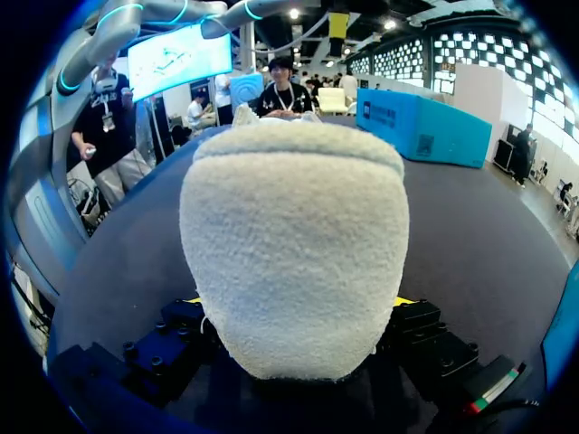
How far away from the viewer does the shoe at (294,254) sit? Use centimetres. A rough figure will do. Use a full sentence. From the look of it, the shoe at (294,254) is 5 centimeters from the camera.
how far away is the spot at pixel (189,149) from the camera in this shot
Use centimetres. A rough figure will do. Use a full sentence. In camera coordinates, the spot at pixel (189,149) has a depth of 49 centimeters.
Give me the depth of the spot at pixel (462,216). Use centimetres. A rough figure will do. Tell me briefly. The depth of the spot at pixel (462,216) is 19 centimeters.
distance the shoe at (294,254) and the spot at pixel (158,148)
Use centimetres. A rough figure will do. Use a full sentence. The direct distance between the shoe at (294,254) and the spot at pixel (158,148) works out to 225 centimeters.
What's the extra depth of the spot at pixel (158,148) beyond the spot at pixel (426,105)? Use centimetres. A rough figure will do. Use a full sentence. The front-to-back separation from the spot at pixel (426,105) back to the spot at pixel (158,148) is 123 centimeters.
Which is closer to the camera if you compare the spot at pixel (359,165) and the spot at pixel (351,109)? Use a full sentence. Looking at the spot at pixel (359,165) and the spot at pixel (351,109), the camera sits closer to the spot at pixel (359,165).
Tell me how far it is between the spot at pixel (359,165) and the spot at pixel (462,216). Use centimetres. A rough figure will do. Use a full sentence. The distance separating the spot at pixel (359,165) and the spot at pixel (462,216) is roughly 26 centimeters.
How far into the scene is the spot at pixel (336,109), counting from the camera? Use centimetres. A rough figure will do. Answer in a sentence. The camera's distance to the spot at pixel (336,109) comes out to 243 centimeters.
